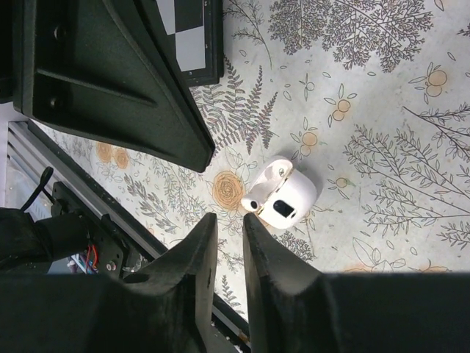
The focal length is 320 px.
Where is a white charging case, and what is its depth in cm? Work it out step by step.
Location: (283, 191)
Endpoints: (256, 177), (307, 211)
Size in the image = √((307 - 256)² + (211 - 177)²) = 61 px
Actual size ≈ 5.1 cm
Distance = focal length × actual size / size in the image = 320 × 5.1 / 61 = 26.8 cm
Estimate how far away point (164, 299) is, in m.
0.047
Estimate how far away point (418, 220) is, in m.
0.220
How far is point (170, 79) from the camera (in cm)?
13.4
